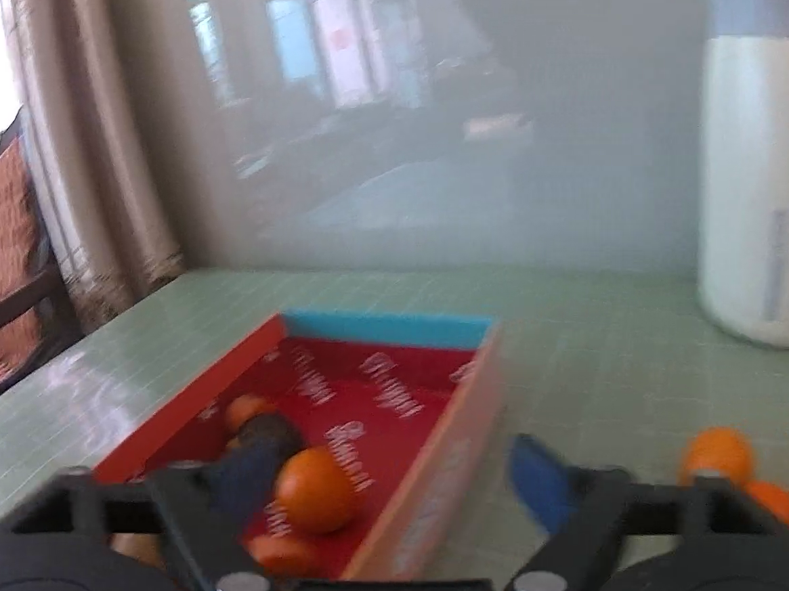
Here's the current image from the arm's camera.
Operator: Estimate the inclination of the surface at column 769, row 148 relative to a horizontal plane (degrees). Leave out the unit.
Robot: 82
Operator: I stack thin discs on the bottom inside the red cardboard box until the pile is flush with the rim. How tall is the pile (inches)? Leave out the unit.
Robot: 2.1
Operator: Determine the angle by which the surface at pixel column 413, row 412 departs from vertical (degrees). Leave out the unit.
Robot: 88
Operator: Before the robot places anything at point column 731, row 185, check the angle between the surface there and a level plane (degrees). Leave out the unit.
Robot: 87
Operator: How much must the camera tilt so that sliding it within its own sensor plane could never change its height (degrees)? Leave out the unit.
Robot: 66
